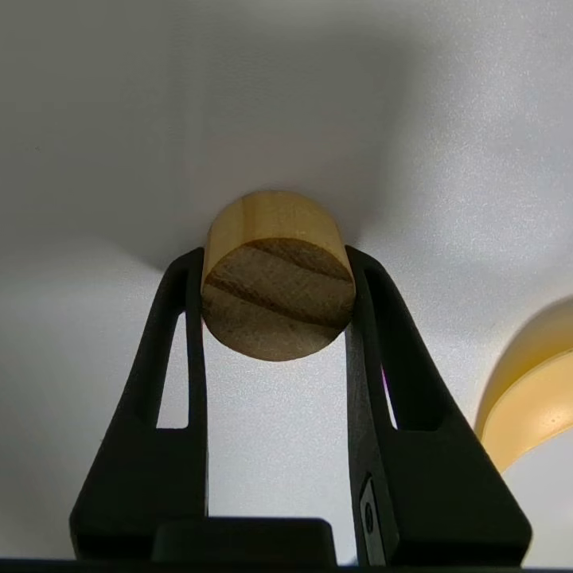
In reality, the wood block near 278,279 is 27 mm wide.
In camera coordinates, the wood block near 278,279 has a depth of 94 mm.
